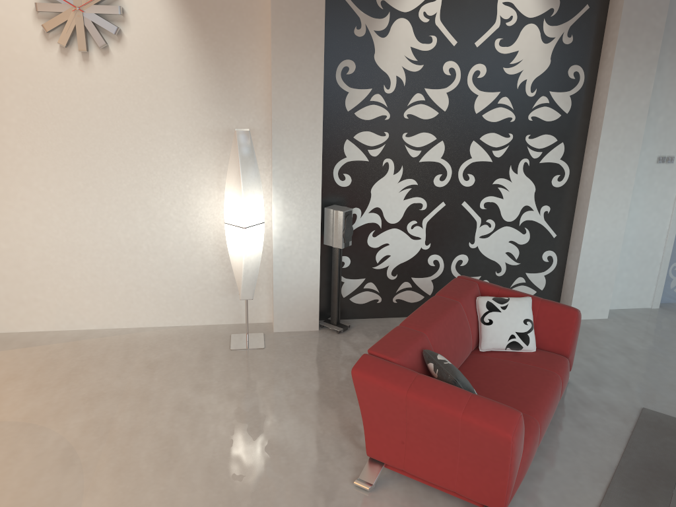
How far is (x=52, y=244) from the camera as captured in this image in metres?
4.83

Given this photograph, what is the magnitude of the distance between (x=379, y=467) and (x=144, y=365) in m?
2.15

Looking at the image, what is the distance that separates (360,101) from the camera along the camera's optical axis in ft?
15.8

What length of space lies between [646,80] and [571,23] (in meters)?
0.80

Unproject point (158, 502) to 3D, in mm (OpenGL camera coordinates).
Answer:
(-977, -1359, -3192)

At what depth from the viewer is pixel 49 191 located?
15.4ft

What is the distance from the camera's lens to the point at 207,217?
195 inches

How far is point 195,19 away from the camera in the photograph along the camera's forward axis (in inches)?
175

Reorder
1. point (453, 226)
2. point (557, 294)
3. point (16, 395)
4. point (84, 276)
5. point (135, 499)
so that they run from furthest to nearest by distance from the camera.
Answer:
point (557, 294), point (453, 226), point (84, 276), point (16, 395), point (135, 499)

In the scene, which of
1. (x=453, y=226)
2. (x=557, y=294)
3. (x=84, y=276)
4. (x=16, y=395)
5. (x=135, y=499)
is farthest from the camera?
(x=557, y=294)

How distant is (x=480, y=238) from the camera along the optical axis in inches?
212

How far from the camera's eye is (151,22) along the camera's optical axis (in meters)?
4.40

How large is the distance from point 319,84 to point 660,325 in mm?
3885

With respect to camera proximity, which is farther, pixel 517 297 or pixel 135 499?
pixel 517 297

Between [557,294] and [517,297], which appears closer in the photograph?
[517,297]

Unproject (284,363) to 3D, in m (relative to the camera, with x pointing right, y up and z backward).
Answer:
(-0.42, -0.87, -4.65)

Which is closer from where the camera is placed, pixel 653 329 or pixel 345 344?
pixel 345 344

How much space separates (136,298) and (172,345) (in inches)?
22.3

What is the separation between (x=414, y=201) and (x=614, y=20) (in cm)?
218

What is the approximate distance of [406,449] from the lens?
10.6 feet

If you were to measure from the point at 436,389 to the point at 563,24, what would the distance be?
3.44 meters

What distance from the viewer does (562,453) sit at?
369 centimetres

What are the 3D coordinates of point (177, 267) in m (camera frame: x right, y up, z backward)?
(-1.39, -0.12, -5.05)
